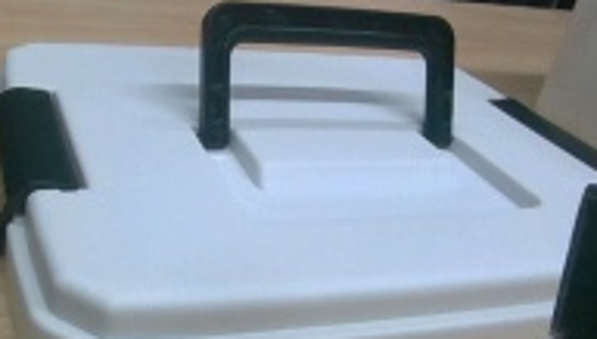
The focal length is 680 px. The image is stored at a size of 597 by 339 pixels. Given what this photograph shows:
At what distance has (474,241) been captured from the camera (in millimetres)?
215

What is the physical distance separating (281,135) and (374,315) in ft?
0.286

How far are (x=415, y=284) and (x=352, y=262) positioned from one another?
0.056 feet

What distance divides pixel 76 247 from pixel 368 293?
7.7cm

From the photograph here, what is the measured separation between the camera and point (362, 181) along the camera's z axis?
24.0cm

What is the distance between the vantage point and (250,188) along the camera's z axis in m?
0.224

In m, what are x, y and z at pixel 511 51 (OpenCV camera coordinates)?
(0.160, -0.091, 0.562)

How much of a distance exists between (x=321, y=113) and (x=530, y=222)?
0.086 metres

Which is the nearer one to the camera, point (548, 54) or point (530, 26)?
point (548, 54)

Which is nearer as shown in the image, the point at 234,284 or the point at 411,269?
the point at 234,284

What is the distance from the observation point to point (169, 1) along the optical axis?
1.598 ft

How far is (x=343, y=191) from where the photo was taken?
0.232 meters

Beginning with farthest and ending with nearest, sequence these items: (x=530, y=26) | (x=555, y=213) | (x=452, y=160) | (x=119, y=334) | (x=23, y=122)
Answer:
(x=530, y=26), (x=452, y=160), (x=555, y=213), (x=23, y=122), (x=119, y=334)

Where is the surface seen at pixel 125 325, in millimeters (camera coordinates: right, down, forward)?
(-40, 36, 153)

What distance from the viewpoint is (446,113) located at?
0.285 m

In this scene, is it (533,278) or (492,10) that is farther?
(492,10)

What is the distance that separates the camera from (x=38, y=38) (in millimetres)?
365

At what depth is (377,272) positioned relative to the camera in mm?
187

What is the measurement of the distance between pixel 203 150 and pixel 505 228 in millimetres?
99

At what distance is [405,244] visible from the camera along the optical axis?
204mm

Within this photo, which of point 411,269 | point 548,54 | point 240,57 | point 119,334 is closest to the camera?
point 119,334

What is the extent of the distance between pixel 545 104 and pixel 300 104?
0.594 feet

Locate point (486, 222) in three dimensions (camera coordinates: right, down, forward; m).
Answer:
(0.058, 0.017, 0.227)
